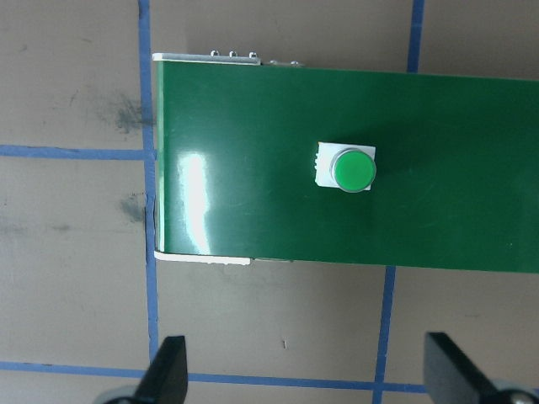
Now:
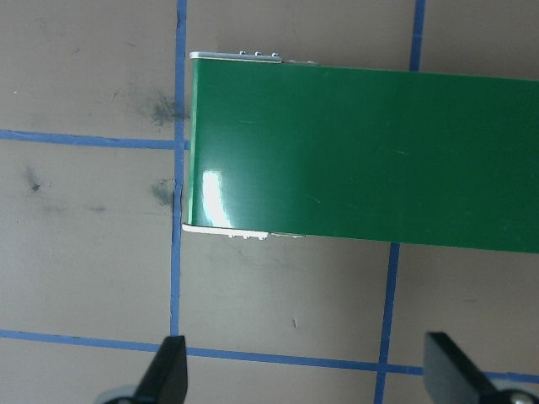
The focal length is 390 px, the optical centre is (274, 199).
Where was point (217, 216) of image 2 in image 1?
[193, 242]
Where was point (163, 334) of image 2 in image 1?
[143, 357]
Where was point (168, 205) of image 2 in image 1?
[140, 222]
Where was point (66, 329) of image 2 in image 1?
[37, 356]
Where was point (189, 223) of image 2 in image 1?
[163, 250]
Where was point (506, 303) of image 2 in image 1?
[510, 317]
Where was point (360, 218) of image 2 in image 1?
[354, 240]
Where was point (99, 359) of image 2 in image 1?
[75, 387]
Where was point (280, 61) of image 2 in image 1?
[258, 62]
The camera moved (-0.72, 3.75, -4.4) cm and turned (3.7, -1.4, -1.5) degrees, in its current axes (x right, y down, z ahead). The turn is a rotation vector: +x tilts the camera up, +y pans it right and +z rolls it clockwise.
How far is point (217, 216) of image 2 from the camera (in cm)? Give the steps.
Match in image 1: (193, 242)
Lens distortion: small
With the camera's turn undone = (193, 242) rotated by (-3.7, 1.4, 1.5) degrees = (201, 265)
Shift in y = 265 - 216 = 49 px
Pixels from centre = 265 - 199 = 66 px
Depth = (focal length * move down - pixels from centre * move ahead) / shift = (390 * 3.75 - 66 * (-4.4)) / 49 = (1462.5 - (-290.4)) / 49 = 1752.9 / 49 = 35.8 cm
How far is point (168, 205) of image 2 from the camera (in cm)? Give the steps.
Match in image 1: (140, 222)
Lens distortion: small
With the camera's turn undone = (140, 222) rotated by (-3.7, 1.4, 1.5) degrees = (149, 244)
Shift in y = 244 - 205 = 39 px
Pixels from centre = 244 - 199 = 45 px
Depth = (focal length * move down - pixels from centre * move ahead) / shift = (390 * 3.75 - 45 * (-4.4)) / 39 = (1462.5 - (-198)) / 39 = 1660.5 / 39 = 42.6 cm
